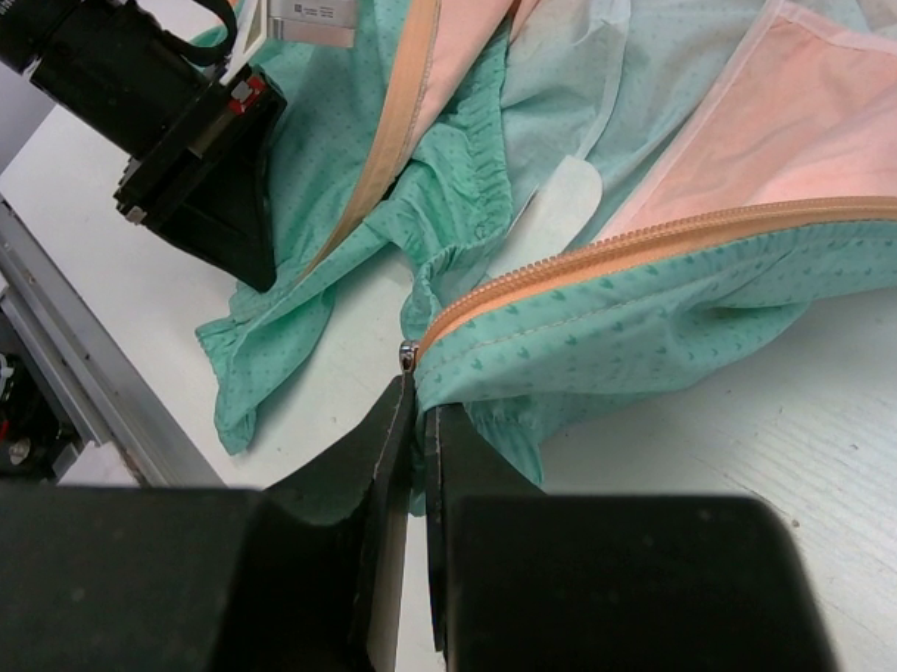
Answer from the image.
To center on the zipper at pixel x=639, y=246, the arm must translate right.
